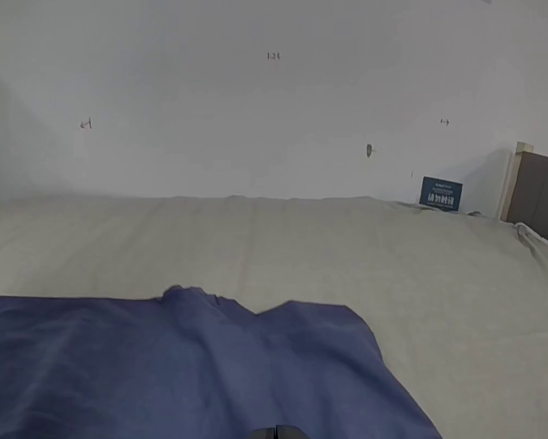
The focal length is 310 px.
What is the depth value of the surface at (474, 333)?

0.318 metres.

What is the depth value of the surface at (156, 40)?

0.888 metres.

What is the depth value of the surface at (269, 186)?

1.035 metres.

What is the depth value of the surface at (176, 371)?

0.241 metres.

What is the depth value of the surface at (342, 242)?

0.583 metres.

What is the depth value of the surface at (412, 243)?

0.605 metres.

